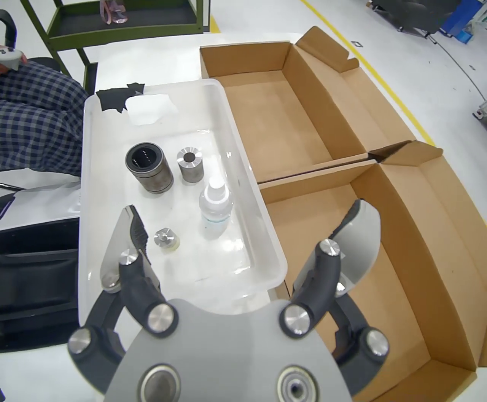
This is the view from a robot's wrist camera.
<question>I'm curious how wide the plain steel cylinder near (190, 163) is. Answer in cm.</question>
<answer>about 3.5 cm</answer>
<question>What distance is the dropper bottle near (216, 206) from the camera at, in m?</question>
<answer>about 0.193 m</answer>
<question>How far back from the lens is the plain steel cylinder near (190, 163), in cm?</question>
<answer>about 27.4 cm</answer>
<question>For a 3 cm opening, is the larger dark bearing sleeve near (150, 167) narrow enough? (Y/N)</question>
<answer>N</answer>
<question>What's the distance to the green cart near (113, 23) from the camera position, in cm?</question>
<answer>about 78.4 cm</answer>
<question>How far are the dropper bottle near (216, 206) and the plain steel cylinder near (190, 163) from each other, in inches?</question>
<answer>about 4.4 in</answer>
